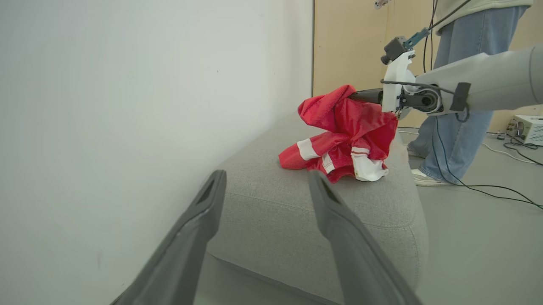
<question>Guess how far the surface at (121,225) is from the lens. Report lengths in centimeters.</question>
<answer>Roughly 60.5 cm from the viewpoint.</answer>
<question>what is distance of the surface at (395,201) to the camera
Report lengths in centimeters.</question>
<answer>44.8 cm or so.</answer>
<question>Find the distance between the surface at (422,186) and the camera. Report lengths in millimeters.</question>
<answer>1059 mm, roughly.</answer>
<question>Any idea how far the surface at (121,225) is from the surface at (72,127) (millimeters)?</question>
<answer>It comes to 307 mm.</answer>
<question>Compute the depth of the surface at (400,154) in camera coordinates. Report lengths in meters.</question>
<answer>It's 0.631 m away.</answer>
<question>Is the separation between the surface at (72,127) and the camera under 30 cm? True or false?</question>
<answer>false</answer>
